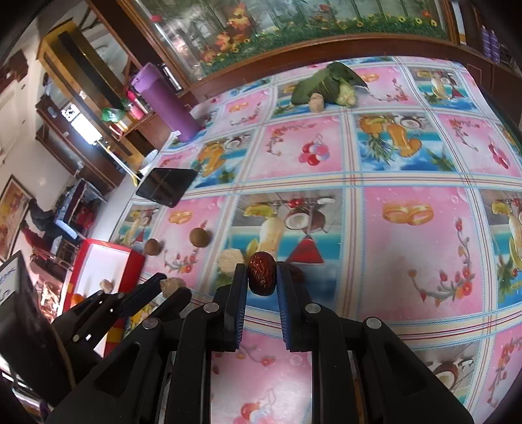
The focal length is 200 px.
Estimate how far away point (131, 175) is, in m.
2.079
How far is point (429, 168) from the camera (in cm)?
15.7
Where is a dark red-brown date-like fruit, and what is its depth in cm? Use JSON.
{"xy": [261, 265], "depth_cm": 12.2}
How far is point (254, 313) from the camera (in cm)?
16.5
